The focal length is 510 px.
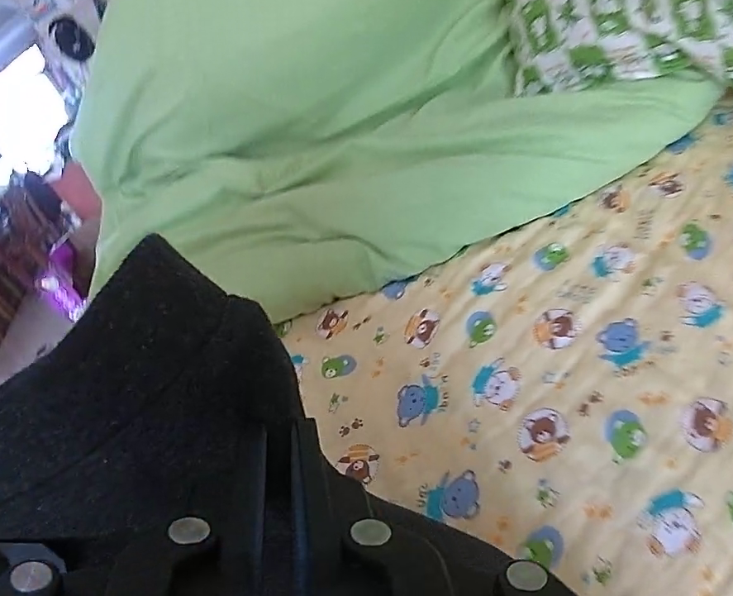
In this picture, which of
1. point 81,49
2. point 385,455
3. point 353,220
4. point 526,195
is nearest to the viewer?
point 385,455

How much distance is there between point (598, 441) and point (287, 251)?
0.30 meters

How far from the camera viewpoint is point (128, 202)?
0.60m

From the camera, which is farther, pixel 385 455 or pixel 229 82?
pixel 229 82

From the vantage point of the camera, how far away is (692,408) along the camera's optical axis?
0.763 feet

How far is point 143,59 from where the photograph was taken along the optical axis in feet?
1.64

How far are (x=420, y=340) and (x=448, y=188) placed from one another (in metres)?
0.12

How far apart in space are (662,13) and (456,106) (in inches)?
9.17

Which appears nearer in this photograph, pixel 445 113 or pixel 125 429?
pixel 125 429

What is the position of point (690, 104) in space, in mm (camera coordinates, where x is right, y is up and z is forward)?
(282, 157, 342)

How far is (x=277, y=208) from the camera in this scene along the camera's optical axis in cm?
47.4

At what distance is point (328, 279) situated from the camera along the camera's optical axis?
1.393 feet

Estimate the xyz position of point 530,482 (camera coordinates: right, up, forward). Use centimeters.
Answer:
(9.3, -9.9, 25.6)

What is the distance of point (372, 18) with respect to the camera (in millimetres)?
467

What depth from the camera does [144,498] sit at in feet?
0.40

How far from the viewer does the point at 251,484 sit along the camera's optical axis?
93mm

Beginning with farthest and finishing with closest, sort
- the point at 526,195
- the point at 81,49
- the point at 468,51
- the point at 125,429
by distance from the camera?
the point at 81,49, the point at 468,51, the point at 526,195, the point at 125,429

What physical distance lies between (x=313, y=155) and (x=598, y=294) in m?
0.32

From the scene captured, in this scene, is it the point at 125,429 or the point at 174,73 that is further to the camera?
the point at 174,73

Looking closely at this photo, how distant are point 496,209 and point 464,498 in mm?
224

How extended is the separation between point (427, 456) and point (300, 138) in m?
0.39

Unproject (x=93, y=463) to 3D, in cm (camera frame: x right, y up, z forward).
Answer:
(-7.3, -4.6, 11.9)

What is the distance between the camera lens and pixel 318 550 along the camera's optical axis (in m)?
0.08
